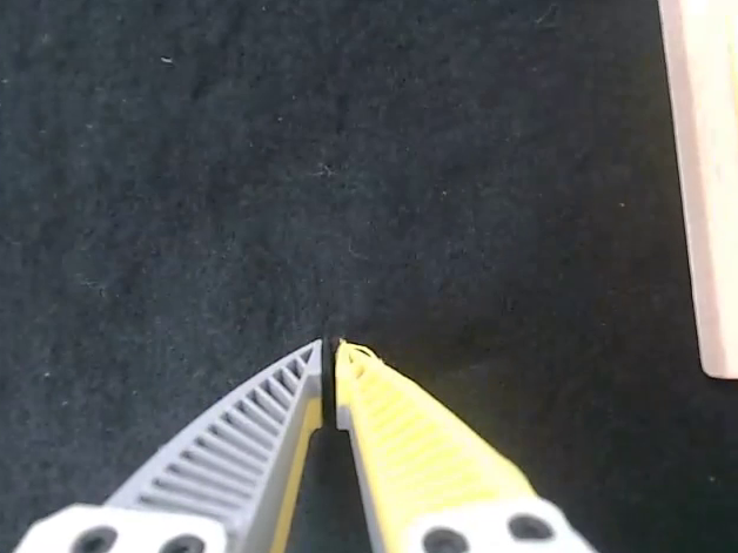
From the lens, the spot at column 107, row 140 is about 13.8 centimetres away.
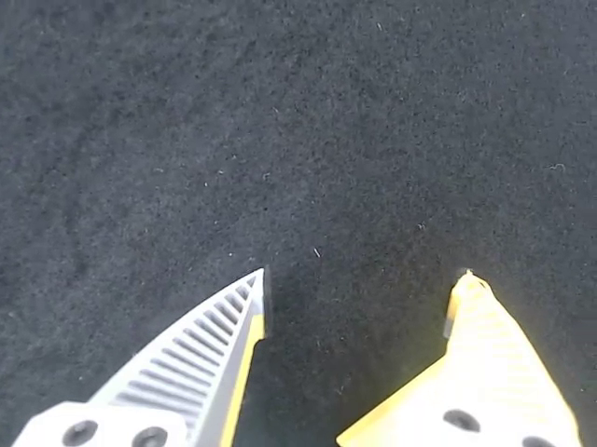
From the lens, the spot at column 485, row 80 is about 18.6 centimetres away.
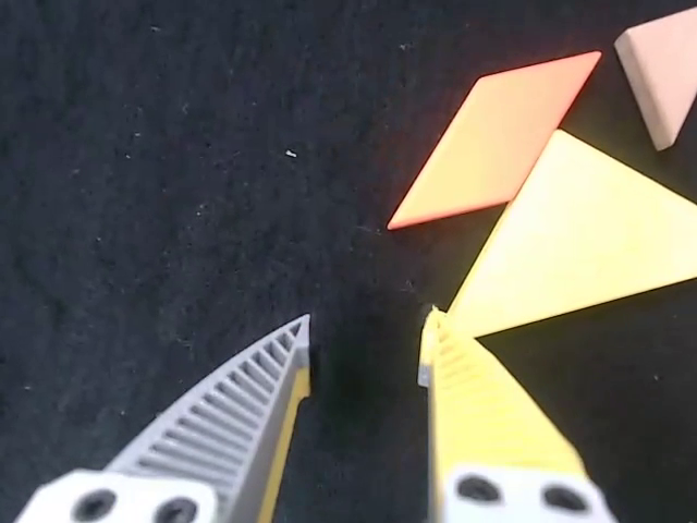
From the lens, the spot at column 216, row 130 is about 14.4 centimetres away.
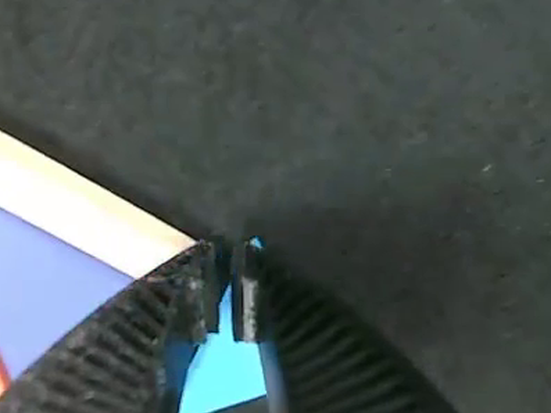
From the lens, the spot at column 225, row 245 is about 13.7 centimetres away.
